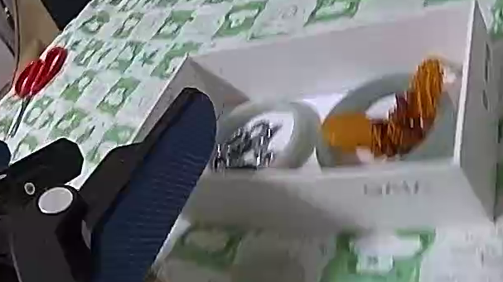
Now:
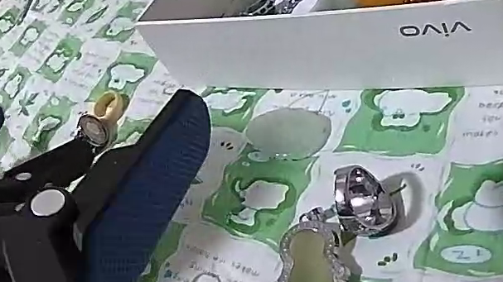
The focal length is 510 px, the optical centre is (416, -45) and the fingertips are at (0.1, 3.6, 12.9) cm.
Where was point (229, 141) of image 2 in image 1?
out of view
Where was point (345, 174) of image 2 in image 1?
out of view
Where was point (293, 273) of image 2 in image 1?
out of view
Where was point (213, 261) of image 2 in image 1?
out of view
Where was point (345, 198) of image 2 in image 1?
out of view
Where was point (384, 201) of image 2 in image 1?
out of view
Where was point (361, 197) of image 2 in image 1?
out of view
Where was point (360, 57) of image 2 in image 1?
[332, 205]
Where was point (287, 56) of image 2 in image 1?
[263, 203]
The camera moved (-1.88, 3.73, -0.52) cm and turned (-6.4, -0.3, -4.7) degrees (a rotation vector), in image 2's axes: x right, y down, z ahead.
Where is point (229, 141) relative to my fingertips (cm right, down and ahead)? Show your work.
Same point in image 1: out of view, so can't triangulate
Estimated depth ≈ 20.8 cm
Right of the camera ≈ -8.5 cm
Down from the camera ≈ 8.4 cm
From the fingertips = (right, down, depth) − fingertips = (-8.5, 8.4, 20.8) − (0.1, 3.6, 12.9) = (-8.6, 4.8, 7.9) cm
Would closing now pinch that exact spot? no
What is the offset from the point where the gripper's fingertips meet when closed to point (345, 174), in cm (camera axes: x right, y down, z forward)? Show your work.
Same point in image 1: out of view, so can't triangulate
Estimated depth ≈ 15.9 cm
Right of the camera ≈ -2.4 cm
Down from the camera ≈ 7.4 cm
From the fingertips = (right, down, depth) − fingertips = (-2.4, 7.4, 15.9) − (0.1, 3.6, 12.9) = (-2.5, 3.8, 3.0) cm
Would closing now pinch that exact spot? no
